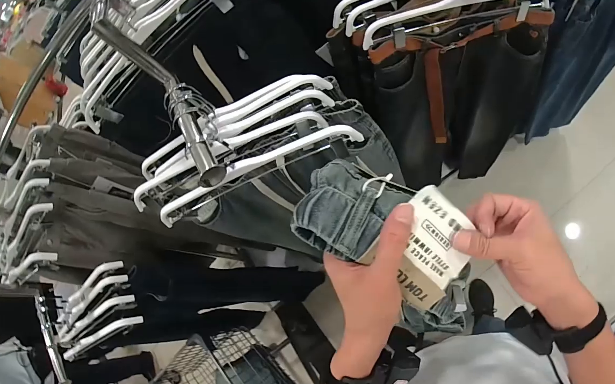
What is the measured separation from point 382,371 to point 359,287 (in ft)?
0.388

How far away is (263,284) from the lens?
1510mm

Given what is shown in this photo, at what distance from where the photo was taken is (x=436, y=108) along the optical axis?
757 millimetres

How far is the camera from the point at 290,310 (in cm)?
155.7

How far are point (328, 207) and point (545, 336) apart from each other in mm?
264

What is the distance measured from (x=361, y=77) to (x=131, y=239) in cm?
81.5

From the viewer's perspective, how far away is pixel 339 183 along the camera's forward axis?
0.912ft

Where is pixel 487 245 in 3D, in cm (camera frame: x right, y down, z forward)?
(14.9, 4.2, 24.4)

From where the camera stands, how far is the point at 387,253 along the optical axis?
0.254m

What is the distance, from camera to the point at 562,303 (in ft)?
0.697

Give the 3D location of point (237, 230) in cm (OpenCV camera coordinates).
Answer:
(-15.6, 8.0, 72.3)

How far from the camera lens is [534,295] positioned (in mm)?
229

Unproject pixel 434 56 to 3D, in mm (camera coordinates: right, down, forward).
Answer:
(222, -272, 571)

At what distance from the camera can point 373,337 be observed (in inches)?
10.40

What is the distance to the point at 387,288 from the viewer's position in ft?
0.846
